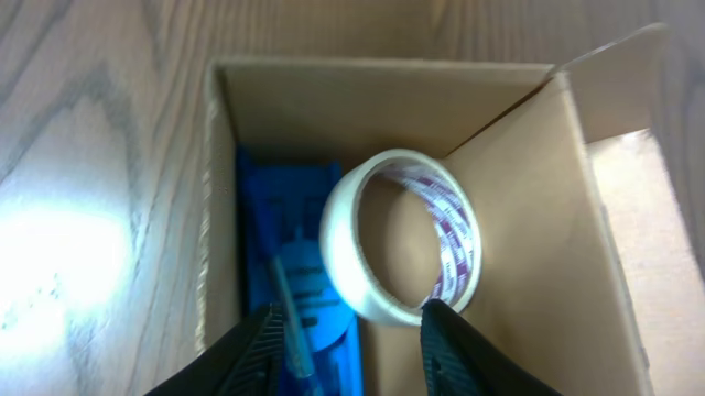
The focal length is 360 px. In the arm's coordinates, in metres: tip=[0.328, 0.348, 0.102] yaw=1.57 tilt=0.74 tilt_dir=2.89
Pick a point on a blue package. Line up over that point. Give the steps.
Blue package: pixel (297, 185)
Where the gripper would land: (311, 315)
Error right in the image ≈ -0.008 m
Error up in the image ≈ 0.069 m
Image right, in the arm's axes = (cos(yaw), sin(yaw)) = (cos(1.57), sin(1.57)) = (0.001, 1.000)
Image up, in the arm's axes = (-sin(yaw), cos(yaw)) = (-1.000, 0.001)
Move = error right × image right + error up × image up = -0.008 × (0.001, 1.000) + 0.069 × (-1.000, 0.001) = (-0.069, -0.008) m
New position = tip + move = (0.328, 0.348) + (-0.069, -0.008) = (0.259, 0.340) m
Distance to move = √((-0.069)² + (-0.008)²) = 0.069 m
Lined up already (within 0.02 m)? 0.069 ≥ 0.02, so no
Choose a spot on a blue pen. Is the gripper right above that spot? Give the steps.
Blue pen: pixel (250, 186)
Where the gripper would land: (311, 315)
Error right in the image ≈ -0.033 m
Error up in the image ≈ 0.060 m
Image right, in the arm's axes = (cos(yaw), sin(yaw)) = (cos(1.57), sin(1.57)) = (0.001, 1.000)
Image up, in the arm's axes = (-sin(yaw), cos(yaw)) = (-1.000, 0.001)
Move = error right × image right + error up × image up = -0.033 × (0.001, 1.000) + 0.060 × (-1.000, 0.001) = (-0.060, -0.033) m
New position = tip + move = (0.328, 0.348) + (-0.060, -0.033) = (0.268, 0.315) m
Distance to move = √((-0.060)² + (-0.033)²) = 0.068 m
Lined up (within 0.02 m)? 0.068 ≥ 0.02, so no
